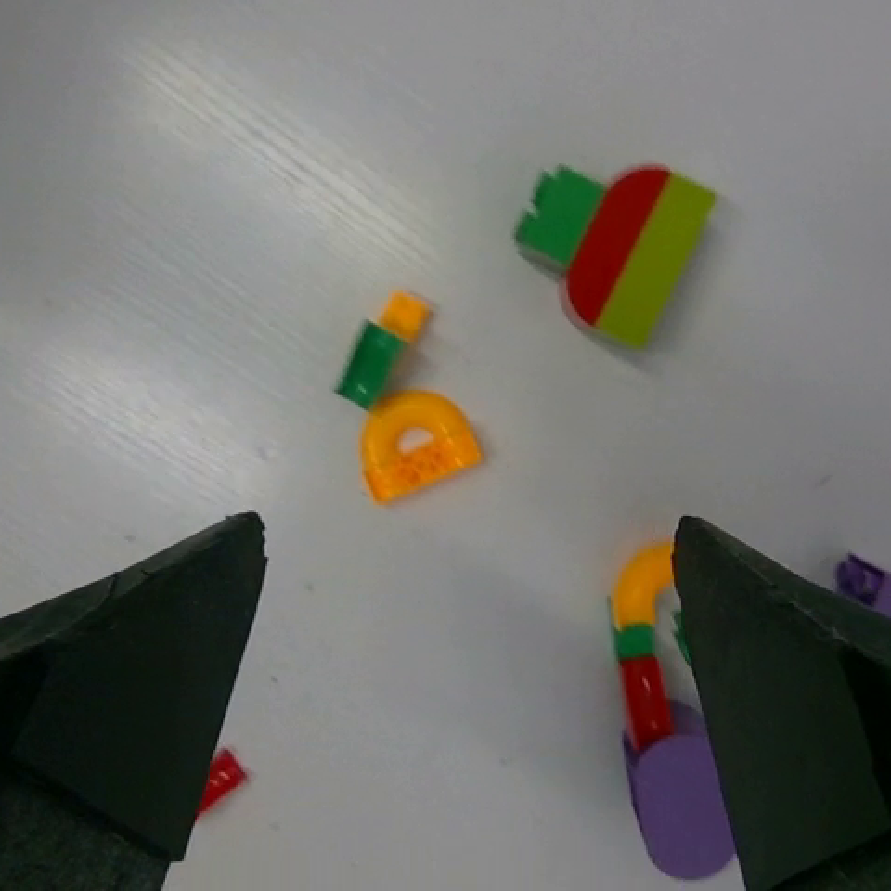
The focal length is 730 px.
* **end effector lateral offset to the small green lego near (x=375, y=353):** 4.0 centimeters left
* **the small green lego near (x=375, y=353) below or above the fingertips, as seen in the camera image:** above
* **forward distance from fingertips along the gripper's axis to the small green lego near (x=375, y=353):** 12.2 centimeters
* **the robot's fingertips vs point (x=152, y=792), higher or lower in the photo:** higher
